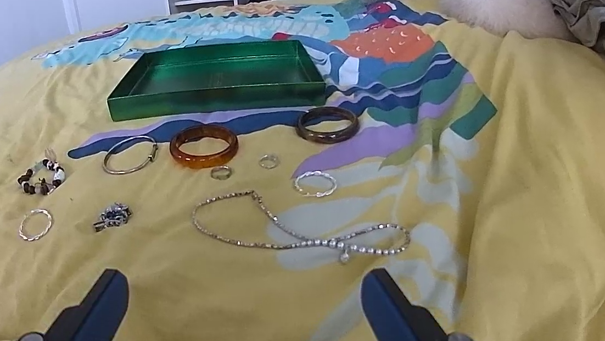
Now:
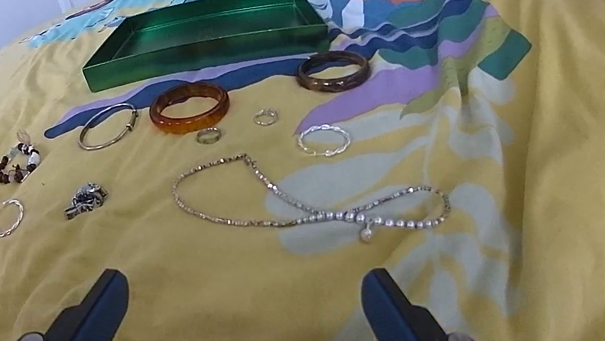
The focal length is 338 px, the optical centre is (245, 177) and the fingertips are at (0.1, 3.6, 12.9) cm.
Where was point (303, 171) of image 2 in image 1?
[298, 208]
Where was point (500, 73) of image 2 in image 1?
[467, 134]
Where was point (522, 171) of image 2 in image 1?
[473, 214]
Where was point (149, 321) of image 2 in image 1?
[171, 316]
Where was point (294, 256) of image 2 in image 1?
[287, 270]
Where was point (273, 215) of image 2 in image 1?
[273, 240]
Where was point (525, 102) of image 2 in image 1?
[484, 159]
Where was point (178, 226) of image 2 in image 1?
[196, 243]
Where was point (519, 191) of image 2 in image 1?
[469, 229]
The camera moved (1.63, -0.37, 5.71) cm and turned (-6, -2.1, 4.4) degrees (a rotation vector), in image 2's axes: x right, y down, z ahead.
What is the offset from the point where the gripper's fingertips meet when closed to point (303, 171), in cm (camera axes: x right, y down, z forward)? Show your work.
In image 1: (298, 208)
Lens distortion: small
Corrected for the turn = (298, 208) rotated by (6, 2.1, -4.4) degrees = (311, 168)
Disparity in x = 311 - 303 = 8 px, too small to triangulate
Depth ≈ 22.1 cm
Right of the camera = (x - centre x) · depth / focal length = (303 - 245) · 22.1 / 338 = 3.8 cm
Down from the camera = (y - centre y) · depth / focal length = (171 - 177) · 22.1 / 338 = -0.4 cm
From the fingertips = (right, down, depth) - fingertips = (3.8, -0.4, 22.1) - (0.1, 3.6, 12.9) = (3.7, -4.0, 9.2) cm
If I closed now, would that point be between the fingertips? no
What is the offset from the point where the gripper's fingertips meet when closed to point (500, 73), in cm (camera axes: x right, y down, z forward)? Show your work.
In image 1: (467, 134)
Lens distortion: too large to triangulate
Depth ≈ 21.4 cm
Right of the camera ≈ 21.4 cm
Down from the camera ≈ -8.7 cm
From the fingertips = (right, down, depth) - fingertips = (21.4, -8.7, 21.4) - (0.1, 3.6, 12.9) = (21.3, -12.3, 8.5) cm
If I closed now, would that point be between the fingertips? no
